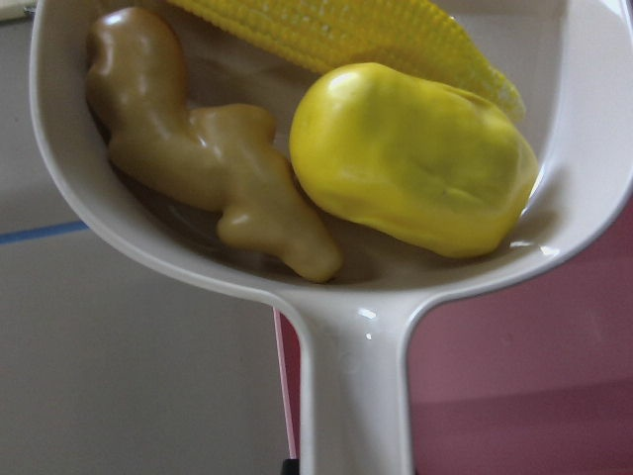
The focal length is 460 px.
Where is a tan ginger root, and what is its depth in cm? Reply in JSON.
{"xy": [212, 158], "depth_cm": 16.3}
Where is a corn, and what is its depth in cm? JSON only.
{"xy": [411, 37], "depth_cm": 16.6}
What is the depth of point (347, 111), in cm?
14.4
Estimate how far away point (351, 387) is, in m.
0.124
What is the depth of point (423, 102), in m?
0.150
